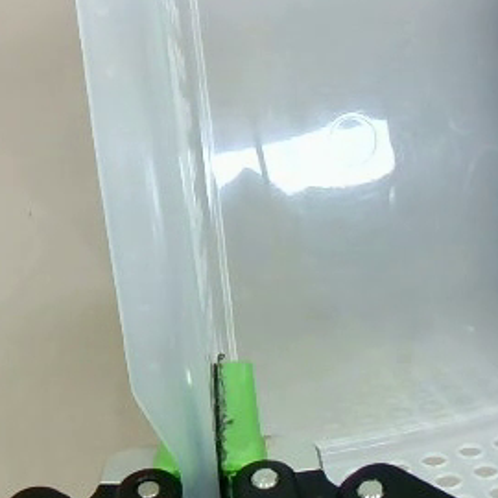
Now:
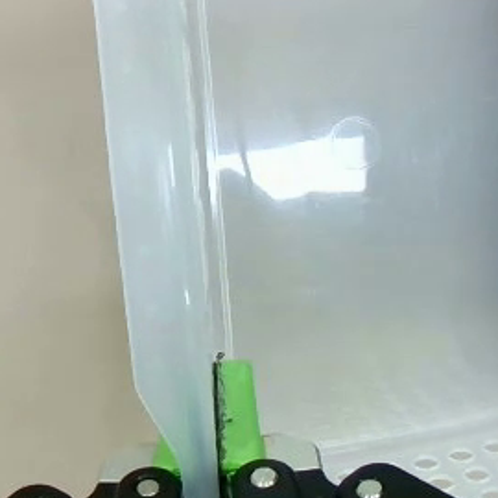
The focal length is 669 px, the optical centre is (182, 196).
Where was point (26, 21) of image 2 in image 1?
out of view
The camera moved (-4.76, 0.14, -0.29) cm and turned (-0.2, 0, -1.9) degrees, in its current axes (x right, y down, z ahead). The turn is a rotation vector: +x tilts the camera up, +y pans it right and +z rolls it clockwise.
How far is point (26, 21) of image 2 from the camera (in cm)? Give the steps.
Match in image 1: out of view, so can't triangulate
Depth ≈ 21.9 cm
